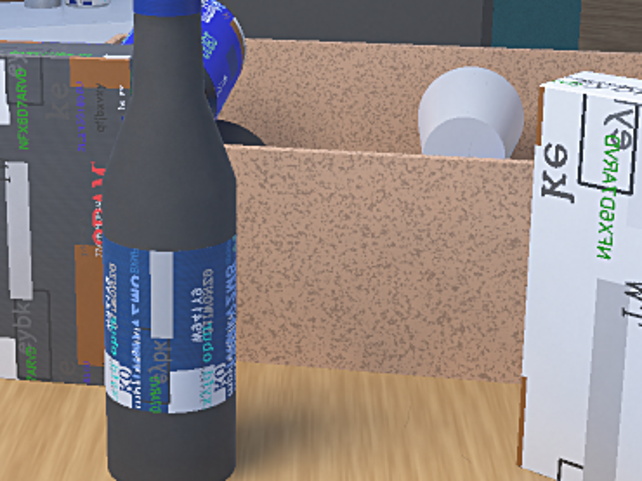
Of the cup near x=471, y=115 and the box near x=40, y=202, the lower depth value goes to the box.
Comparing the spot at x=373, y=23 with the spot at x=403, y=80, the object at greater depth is the spot at x=373, y=23.
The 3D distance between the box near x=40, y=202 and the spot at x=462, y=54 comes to 15.5 in.
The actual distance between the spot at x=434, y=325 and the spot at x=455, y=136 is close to 6.2 in.
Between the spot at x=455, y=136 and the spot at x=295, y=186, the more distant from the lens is the spot at x=455, y=136.
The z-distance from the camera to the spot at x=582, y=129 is 25.6 in.
